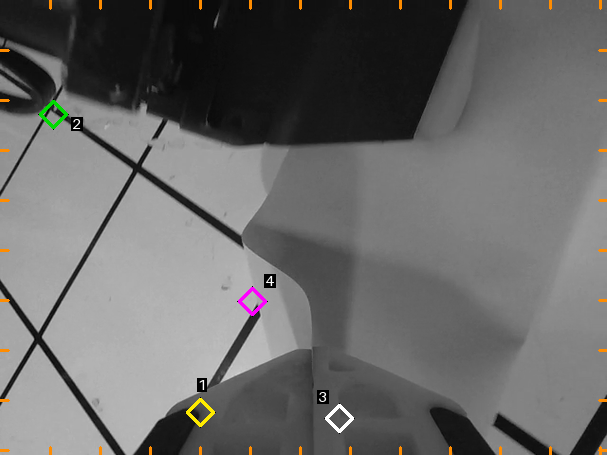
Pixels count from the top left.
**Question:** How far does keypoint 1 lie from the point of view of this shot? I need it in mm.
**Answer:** 63

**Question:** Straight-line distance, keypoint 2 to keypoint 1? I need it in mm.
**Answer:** 239

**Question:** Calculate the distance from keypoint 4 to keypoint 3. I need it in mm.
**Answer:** 85

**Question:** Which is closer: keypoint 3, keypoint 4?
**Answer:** keypoint 3

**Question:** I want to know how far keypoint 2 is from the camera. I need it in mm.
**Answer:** 230

